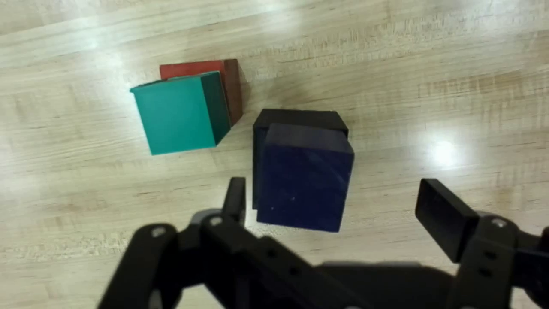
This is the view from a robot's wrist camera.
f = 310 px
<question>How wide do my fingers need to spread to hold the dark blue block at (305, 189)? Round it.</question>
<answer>About 5 cm.</answer>
